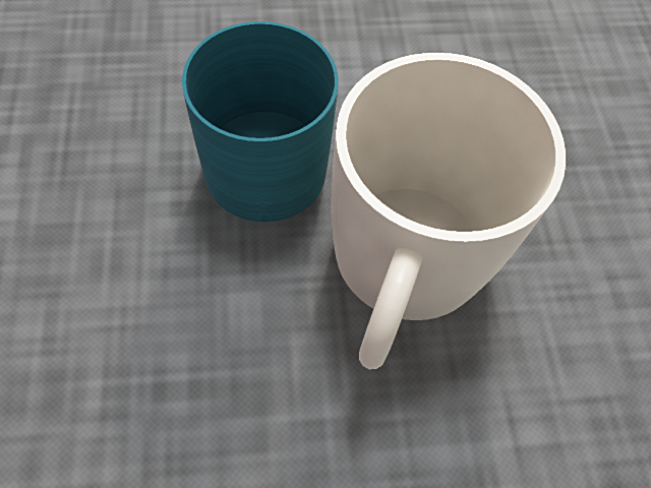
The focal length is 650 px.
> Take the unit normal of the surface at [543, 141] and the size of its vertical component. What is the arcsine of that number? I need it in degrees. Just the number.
0
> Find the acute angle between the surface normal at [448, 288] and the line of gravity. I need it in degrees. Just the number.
87
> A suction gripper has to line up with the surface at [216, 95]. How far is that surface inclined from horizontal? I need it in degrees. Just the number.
89
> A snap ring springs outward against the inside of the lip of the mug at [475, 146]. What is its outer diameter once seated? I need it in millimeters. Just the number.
75
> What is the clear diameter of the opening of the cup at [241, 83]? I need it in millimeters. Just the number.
61
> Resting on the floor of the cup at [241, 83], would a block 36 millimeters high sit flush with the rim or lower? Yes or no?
yes
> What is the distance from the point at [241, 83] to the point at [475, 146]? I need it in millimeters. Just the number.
113
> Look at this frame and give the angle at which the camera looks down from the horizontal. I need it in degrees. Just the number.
62
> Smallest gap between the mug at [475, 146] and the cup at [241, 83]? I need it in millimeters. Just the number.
10
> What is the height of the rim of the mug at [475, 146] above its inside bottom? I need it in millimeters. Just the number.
84
